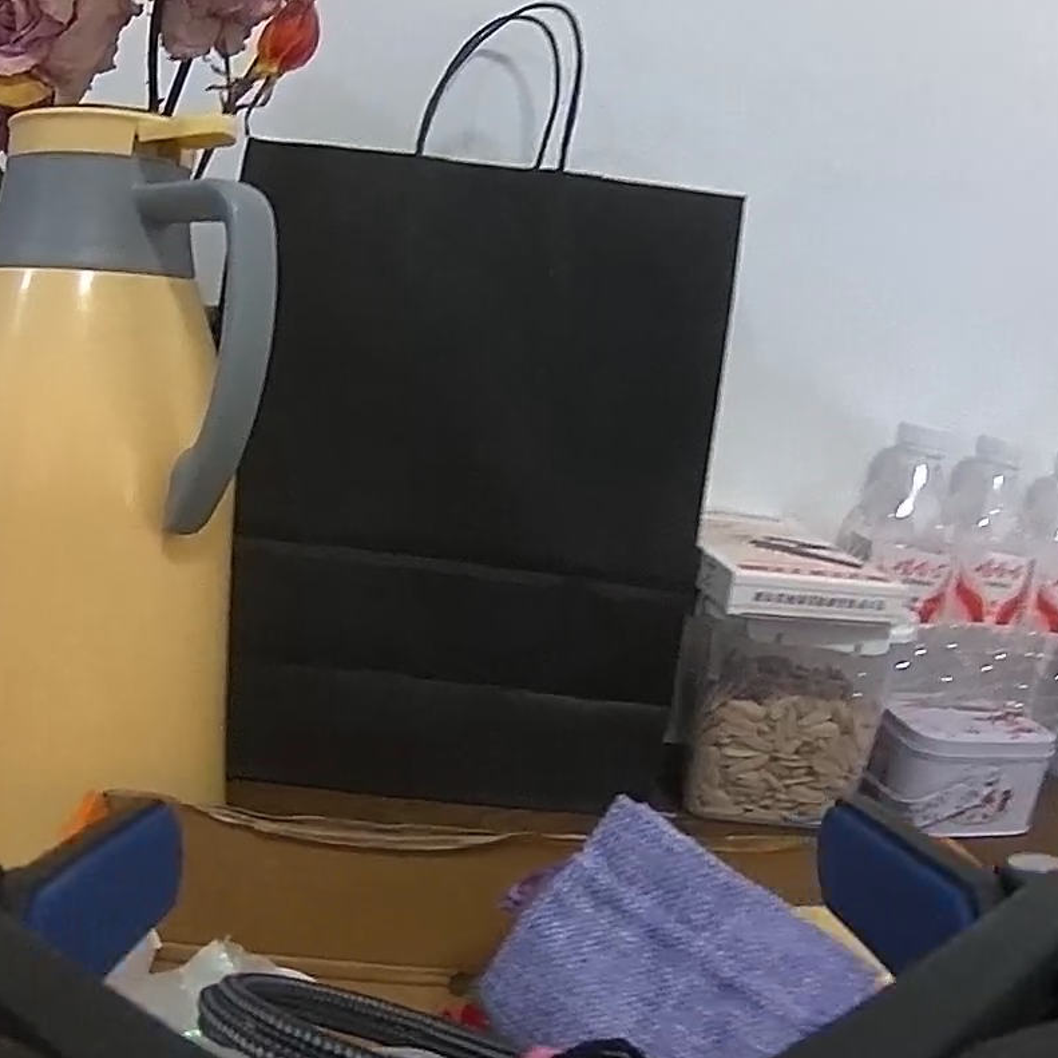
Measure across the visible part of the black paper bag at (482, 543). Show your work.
Physical size ≈ 32.7 cm
Endpoints: (476, 801), (493, 166)
Size in the image = sqrt((493 - 476)^2 + (801 - 166)^2) = 635 px
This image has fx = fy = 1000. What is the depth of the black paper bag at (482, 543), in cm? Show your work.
Distance = focal length * physical size / size in the image = 1000 * 32.7 / 635 = 51.5 cm
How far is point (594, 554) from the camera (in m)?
0.500
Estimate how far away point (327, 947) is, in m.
0.352
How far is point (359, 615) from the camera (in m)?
0.503
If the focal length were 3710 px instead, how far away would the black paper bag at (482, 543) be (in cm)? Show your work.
Distance = focal length * physical size / size in the image = 3710 * 32.7 / 635 = 191.1 cm
